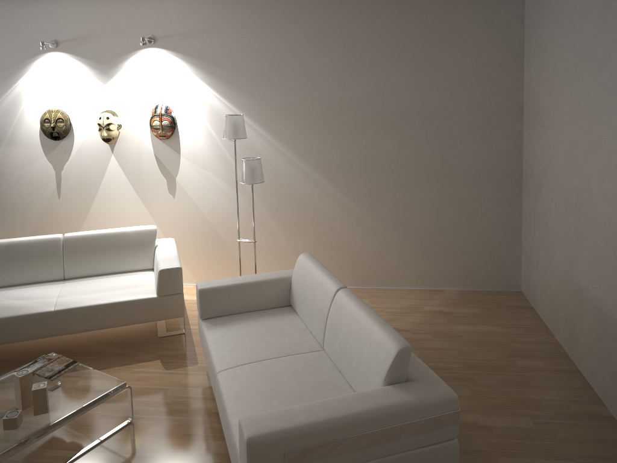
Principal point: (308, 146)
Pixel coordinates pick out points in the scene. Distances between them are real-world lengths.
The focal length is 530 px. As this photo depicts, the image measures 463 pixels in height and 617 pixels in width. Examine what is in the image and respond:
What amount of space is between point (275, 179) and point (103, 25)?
2.18 metres

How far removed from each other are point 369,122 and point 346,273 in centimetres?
143

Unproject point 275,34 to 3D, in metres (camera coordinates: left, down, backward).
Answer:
(0.30, -1.02, -4.79)

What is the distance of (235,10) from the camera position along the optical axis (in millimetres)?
4814

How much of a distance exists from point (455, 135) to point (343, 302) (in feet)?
7.78

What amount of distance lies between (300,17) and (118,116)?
78.1 inches

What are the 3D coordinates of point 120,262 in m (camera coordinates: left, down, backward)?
(1.55, 0.95, -4.34)

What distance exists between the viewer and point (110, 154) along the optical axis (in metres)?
5.11

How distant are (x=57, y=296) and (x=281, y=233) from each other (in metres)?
1.96

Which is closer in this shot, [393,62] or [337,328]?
[337,328]

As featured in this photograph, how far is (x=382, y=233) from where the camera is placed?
4857mm

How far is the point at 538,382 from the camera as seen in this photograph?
3.27 m

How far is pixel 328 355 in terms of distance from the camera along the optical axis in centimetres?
288

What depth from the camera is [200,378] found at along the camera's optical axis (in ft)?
11.3

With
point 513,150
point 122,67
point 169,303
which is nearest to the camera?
point 169,303

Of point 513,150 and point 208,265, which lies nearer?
point 513,150

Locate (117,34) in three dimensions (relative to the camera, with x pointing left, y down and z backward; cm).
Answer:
(180, -106, -498)

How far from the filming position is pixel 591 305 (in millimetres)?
3200

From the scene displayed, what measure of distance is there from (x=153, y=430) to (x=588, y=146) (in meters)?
3.01

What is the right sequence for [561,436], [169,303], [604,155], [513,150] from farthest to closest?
1. [513,150]
2. [169,303]
3. [604,155]
4. [561,436]

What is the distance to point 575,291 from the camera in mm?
3449

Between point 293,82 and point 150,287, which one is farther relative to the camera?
point 293,82

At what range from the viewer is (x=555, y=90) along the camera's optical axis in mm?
3782
